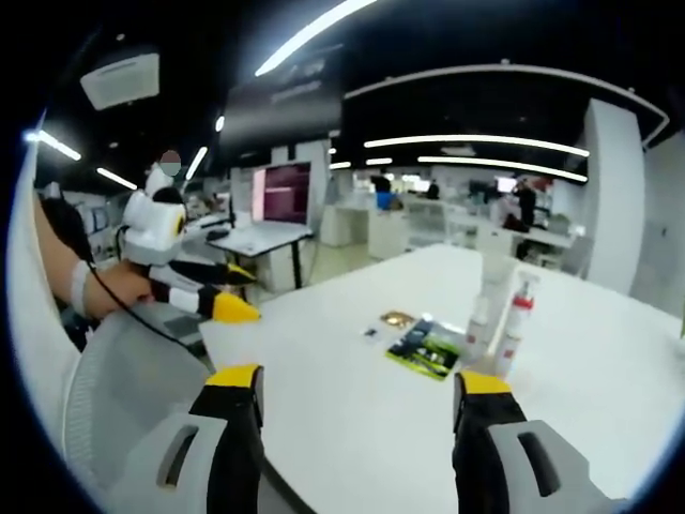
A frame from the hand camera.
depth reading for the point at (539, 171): 11 feet
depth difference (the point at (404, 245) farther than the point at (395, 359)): 6 feet
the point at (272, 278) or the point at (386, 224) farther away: the point at (386, 224)
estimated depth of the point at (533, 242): 6 feet
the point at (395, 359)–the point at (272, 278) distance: 6 feet
